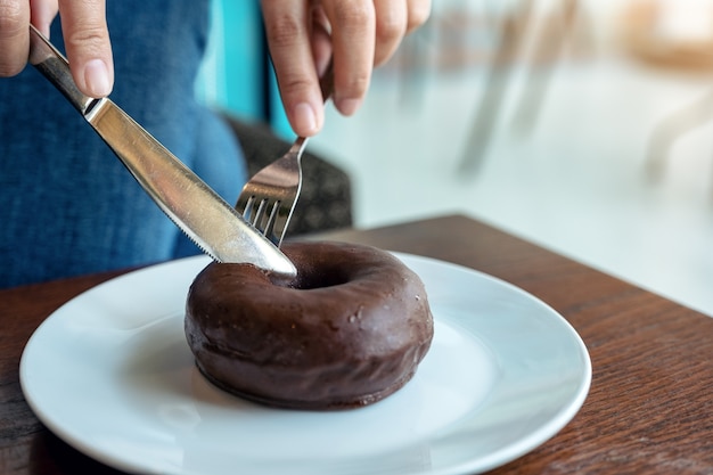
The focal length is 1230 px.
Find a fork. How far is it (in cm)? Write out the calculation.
Pixel: (278, 185)
Opposite edges: (257, 230), (330, 62)
Size in pixels = √((330 − 257)² + (230 − 62)²) = 183 px
Real size ≈ 7.3 cm
Depth = focal length × real size ÷ size in pixels = 1230 × 7.3 ÷ 183 = 49.1 cm
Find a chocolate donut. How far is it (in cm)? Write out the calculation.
Pixel: (311, 328)
Opposite edges: (186, 333), (432, 321)
Size in pixels = √((432 − 186)² + (333 − 321)²) = 246 px
Real size ≈ 8.0 cm
Depth = focal length × real size ÷ size in pixels = 1230 × 8.0 ÷ 246 = 40.0 cm
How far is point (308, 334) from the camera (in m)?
0.392
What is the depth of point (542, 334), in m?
0.441
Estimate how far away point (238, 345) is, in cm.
39.8
